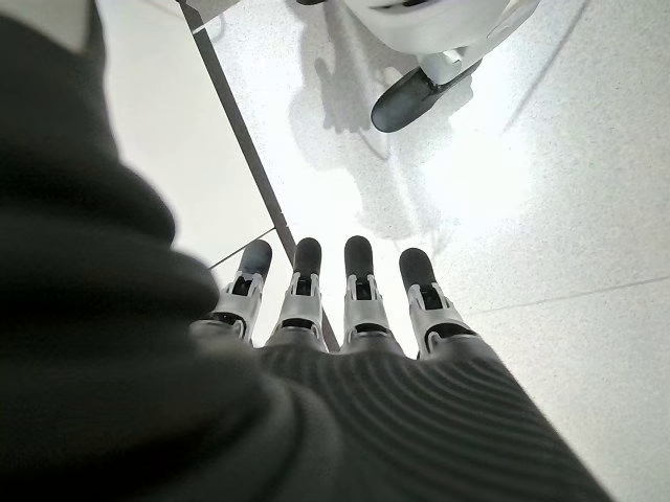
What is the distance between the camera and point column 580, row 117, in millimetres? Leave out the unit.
448
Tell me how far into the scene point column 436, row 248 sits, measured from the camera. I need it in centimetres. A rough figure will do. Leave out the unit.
58
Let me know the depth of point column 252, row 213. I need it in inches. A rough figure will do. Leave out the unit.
21
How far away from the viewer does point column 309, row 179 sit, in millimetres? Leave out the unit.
612
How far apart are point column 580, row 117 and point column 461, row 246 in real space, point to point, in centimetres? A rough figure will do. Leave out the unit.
25
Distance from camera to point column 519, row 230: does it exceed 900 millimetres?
Nope
